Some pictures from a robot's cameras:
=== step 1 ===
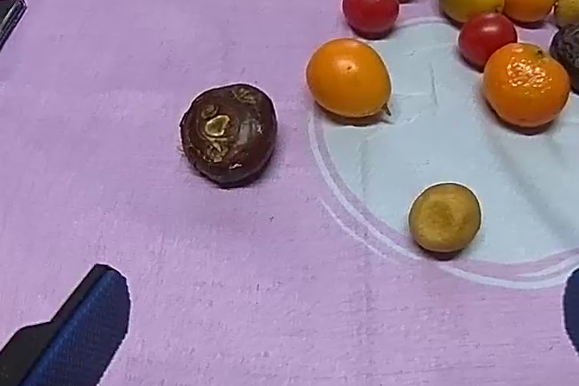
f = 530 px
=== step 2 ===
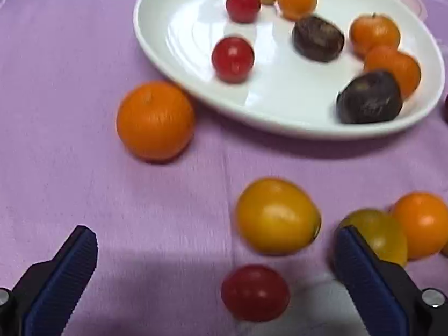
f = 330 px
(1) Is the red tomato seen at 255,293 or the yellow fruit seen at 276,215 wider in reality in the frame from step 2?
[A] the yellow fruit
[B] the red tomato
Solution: [A] the yellow fruit
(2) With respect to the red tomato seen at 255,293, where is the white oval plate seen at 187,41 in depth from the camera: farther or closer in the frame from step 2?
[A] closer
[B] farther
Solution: [B] farther
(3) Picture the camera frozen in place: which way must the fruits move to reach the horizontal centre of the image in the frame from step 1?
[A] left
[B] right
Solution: [A] left
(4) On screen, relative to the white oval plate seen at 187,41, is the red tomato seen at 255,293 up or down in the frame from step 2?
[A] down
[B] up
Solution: [A] down
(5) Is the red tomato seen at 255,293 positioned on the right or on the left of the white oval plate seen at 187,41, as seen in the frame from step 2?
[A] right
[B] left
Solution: [A] right
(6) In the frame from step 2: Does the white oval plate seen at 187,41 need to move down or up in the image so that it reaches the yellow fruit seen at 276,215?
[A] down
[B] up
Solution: [A] down
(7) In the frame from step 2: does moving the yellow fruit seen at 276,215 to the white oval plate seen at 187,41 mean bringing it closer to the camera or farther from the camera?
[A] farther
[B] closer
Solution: [A] farther
